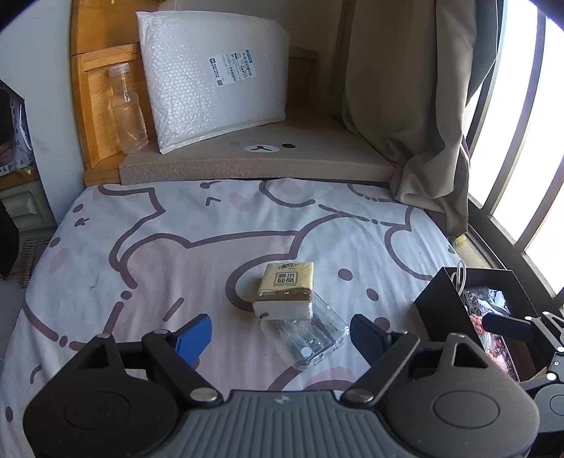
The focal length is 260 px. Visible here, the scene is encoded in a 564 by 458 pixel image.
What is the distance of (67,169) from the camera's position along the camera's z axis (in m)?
0.379

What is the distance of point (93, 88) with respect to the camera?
0.312 metres

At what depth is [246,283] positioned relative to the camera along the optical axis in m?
0.303

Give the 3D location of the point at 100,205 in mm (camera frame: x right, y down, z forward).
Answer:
(-309, -87, 369)

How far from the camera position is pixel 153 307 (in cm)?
26.1

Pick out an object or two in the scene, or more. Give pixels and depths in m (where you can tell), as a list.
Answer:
- bed (197, 226): 0.362 m
- empty clear bottle (127, 109)
- beige cushion (268, 155): 0.458 m
- bubble-wrap mailer (212, 78): 0.443 m

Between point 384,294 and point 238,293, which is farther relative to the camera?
point 384,294

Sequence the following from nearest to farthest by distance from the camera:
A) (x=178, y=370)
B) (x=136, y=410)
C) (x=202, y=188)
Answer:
(x=136, y=410) < (x=178, y=370) < (x=202, y=188)

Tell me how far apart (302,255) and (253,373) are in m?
0.171

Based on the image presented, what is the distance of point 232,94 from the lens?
1.628 ft

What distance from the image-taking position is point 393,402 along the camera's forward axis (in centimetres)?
5.5

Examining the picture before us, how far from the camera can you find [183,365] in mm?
73

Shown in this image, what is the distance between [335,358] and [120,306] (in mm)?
241

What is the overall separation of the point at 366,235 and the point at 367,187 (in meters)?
0.165

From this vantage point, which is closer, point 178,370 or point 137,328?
point 178,370

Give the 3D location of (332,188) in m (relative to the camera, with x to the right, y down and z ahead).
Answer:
(0.099, -0.130, 0.487)

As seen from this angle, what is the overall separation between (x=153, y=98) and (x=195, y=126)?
110 mm

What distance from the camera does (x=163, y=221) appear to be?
1.178 feet
